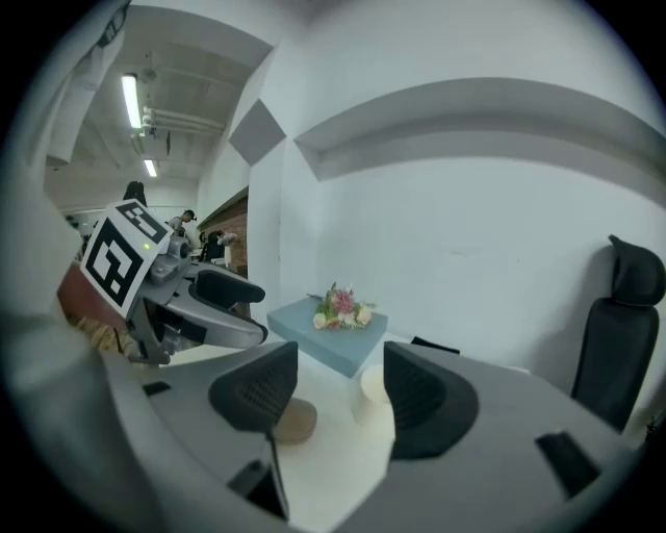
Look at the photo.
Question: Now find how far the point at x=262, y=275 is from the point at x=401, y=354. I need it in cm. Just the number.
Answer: 76.3

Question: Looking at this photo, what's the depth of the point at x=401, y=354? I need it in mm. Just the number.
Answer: 76

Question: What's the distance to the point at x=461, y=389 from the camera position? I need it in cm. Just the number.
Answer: 3.6

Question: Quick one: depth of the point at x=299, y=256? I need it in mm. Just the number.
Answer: 676

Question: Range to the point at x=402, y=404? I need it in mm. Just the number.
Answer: 65

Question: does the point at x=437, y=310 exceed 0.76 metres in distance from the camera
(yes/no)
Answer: No

